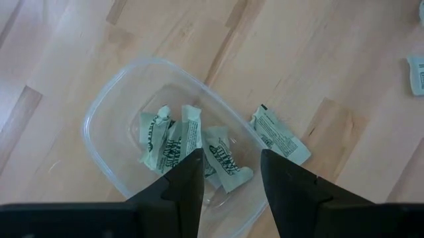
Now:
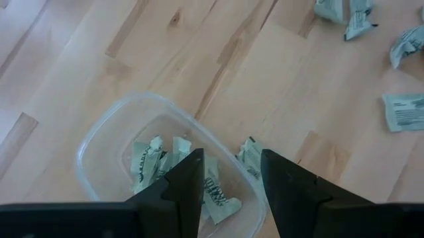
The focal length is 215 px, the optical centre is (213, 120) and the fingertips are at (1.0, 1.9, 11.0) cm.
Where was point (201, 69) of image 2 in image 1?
[209, 32]
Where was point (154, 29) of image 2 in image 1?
out of view
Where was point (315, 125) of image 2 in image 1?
[330, 92]
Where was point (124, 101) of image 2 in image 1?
[129, 68]
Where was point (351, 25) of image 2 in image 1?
out of view
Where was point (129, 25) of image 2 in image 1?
out of view
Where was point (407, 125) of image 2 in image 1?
out of view
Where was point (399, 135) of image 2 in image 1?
[422, 100]
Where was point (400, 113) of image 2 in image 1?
out of view
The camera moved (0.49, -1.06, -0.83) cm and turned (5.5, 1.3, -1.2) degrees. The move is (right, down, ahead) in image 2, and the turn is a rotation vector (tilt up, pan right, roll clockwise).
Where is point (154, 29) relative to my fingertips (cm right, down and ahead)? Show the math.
Match in image 1: out of view, so can't triangulate
Depth ≈ 22.1 cm
Right of the camera ≈ -6.2 cm
Down from the camera ≈ -9.5 cm
Offset = (right, down, depth) - fingertips = (-6.2, -9.5, 22.1) - (1.0, 1.9, 11.0) = (-7.2, -11.4, 11.1) cm
If I closed now, would that point be between the fingertips? no
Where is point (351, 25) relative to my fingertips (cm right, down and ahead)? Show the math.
Match in image 1: out of view, so can't triangulate
Depth ≈ 20.0 cm
Right of the camera ≈ 13.0 cm
Down from the camera ≈ -9.0 cm
Offset = (right, down, depth) - fingertips = (13.0, -9.0, 20.0) - (1.0, 1.9, 11.0) = (12.0, -10.9, 9.0) cm
If I closed now, would that point be between the fingertips? no
